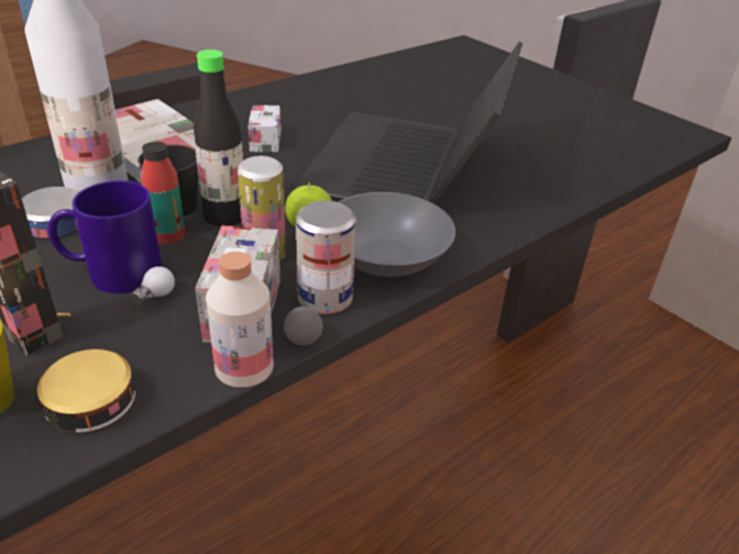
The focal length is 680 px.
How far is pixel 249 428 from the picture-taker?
186.6cm

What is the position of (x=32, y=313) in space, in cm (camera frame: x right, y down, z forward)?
(-35.2, 3.8, 71.3)

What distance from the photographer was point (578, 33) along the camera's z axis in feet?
5.222

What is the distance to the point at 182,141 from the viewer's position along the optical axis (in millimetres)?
1089

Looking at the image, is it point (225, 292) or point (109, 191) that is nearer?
point (225, 292)

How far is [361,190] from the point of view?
3.347 feet

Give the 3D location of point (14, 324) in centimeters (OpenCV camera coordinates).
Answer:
(-36.5, 4.9, 70.3)

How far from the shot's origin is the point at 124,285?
2.669ft

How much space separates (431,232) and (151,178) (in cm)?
36.8

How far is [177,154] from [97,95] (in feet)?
0.419

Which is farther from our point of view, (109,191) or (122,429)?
(109,191)

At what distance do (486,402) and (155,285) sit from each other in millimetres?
1371

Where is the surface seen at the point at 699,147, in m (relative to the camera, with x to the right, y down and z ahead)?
(0.598, -0.234, 1.226)

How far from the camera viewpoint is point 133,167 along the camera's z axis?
40.62 inches

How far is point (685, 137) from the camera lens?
1.257 m

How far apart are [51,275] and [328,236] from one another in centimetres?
36.6

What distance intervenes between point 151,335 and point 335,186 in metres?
0.385

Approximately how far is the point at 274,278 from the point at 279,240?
7.4 centimetres

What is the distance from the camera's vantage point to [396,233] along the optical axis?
0.940m

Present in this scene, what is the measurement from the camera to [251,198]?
2.669 ft
